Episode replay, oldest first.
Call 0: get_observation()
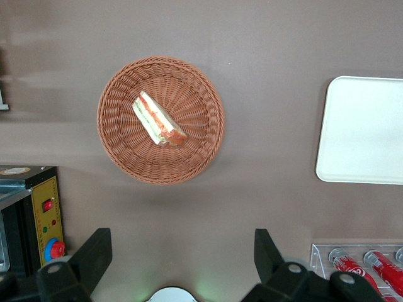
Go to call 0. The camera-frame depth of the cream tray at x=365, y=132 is 62 centimetres.
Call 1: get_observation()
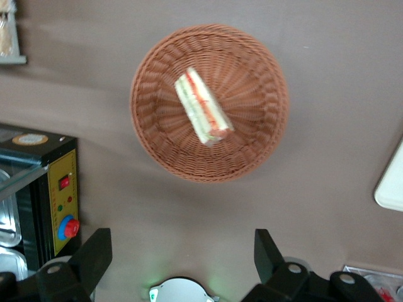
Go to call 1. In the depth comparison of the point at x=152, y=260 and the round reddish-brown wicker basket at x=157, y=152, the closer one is the round reddish-brown wicker basket at x=157, y=152.
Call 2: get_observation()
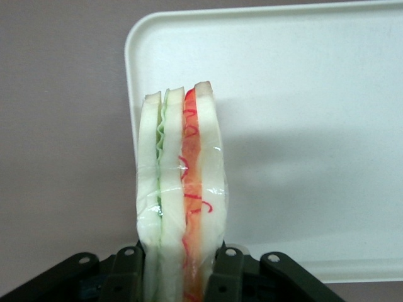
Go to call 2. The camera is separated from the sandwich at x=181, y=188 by 12 centimetres.
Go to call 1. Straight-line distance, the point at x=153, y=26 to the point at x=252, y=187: 39 centimetres.
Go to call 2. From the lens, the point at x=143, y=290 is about 11 centimetres away.
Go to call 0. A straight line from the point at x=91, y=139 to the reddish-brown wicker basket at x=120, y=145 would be 9 centimetres long.
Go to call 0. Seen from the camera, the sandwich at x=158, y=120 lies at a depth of 51 centimetres.
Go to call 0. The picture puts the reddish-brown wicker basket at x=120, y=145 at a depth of 60 centimetres.
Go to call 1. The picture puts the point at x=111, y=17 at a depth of 46 centimetres.
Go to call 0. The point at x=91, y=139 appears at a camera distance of 62 centimetres.
